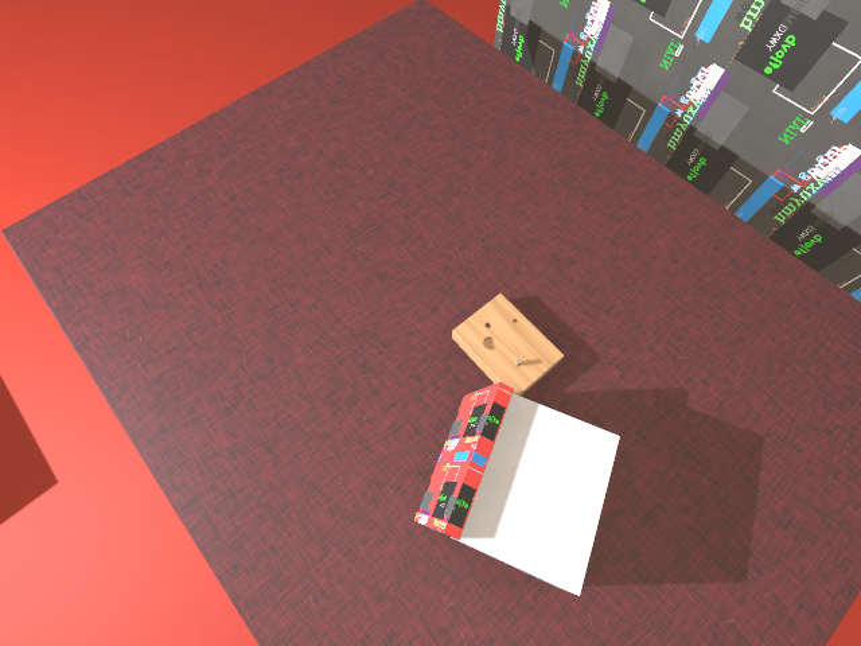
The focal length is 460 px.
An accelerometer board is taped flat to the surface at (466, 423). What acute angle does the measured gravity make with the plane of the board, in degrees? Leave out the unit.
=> 18
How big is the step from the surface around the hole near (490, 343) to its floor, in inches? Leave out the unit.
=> 0.2
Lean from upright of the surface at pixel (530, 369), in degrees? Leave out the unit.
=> 90
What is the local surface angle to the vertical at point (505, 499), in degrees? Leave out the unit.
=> 90
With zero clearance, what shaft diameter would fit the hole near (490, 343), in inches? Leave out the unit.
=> 0.5
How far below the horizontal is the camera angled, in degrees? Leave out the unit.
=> 66
